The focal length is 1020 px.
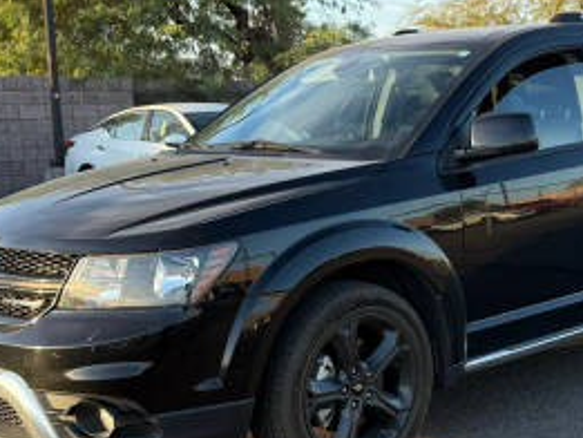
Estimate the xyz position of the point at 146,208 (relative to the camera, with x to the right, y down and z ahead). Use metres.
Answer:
(-0.51, -0.03, 3.77)

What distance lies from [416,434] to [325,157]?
3.96 feet

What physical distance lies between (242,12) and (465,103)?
16.6 metres

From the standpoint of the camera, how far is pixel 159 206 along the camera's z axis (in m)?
3.77

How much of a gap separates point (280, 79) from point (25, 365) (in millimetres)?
2449

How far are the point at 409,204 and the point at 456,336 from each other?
60 cm

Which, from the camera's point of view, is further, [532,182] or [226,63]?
[226,63]

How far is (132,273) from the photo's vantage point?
3.52 m

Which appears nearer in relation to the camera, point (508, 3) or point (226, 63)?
point (226, 63)

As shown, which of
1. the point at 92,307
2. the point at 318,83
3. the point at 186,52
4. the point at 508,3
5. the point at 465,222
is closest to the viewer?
the point at 92,307

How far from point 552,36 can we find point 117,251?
2.35 meters

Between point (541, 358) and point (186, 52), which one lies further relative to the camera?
point (186, 52)

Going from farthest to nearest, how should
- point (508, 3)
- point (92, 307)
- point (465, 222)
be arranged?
point (508, 3)
point (465, 222)
point (92, 307)

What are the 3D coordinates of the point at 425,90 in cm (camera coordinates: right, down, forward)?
(59, -56, 446)

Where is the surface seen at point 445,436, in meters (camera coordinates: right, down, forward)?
(0.67, 0.95, 4.38)

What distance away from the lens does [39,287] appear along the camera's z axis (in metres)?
3.67

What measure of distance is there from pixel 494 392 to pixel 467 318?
95 cm

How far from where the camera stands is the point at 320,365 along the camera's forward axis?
3780 mm

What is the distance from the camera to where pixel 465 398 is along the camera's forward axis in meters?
4.90

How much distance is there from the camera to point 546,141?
457 centimetres

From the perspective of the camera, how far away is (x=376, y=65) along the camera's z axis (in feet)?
16.2

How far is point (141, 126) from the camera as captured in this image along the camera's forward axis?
12862mm

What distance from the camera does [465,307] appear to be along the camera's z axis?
416 centimetres
